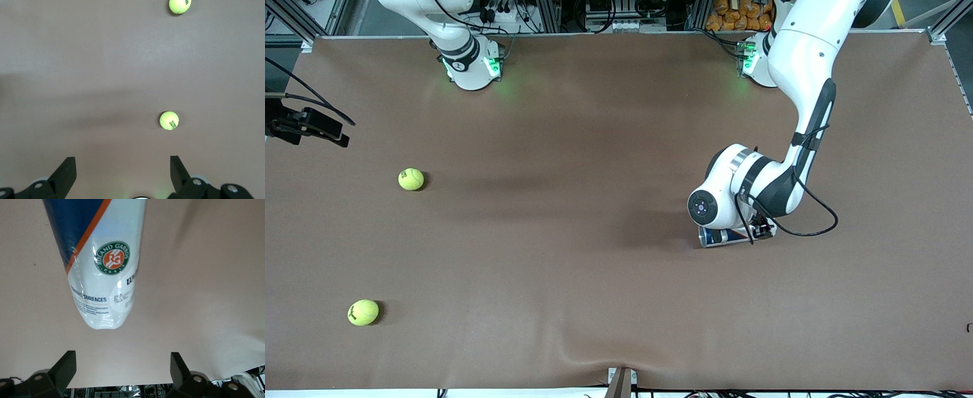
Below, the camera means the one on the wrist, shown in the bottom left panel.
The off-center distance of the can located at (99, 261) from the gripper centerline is 1.5 cm to the left.
